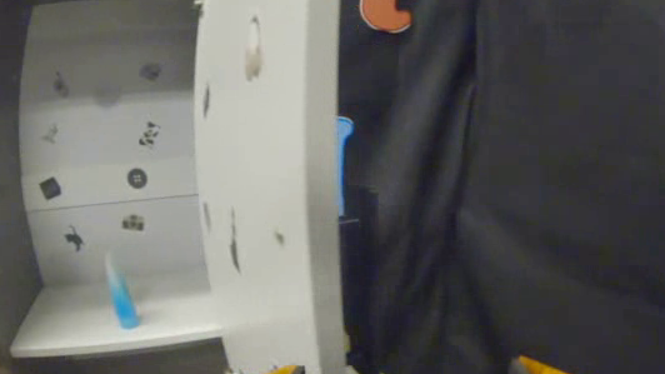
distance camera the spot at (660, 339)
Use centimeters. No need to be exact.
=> Its depth is about 60 cm.
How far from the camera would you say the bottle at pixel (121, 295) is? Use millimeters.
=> Roughly 526 mm from the viewpoint.
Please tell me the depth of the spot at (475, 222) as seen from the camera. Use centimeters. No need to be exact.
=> About 107 cm from the camera.
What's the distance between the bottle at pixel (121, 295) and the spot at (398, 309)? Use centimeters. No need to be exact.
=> About 88 cm, straight-line.
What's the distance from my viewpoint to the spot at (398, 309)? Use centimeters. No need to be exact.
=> The spot at (398, 309) sits about 119 cm away.
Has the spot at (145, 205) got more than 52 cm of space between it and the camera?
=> yes
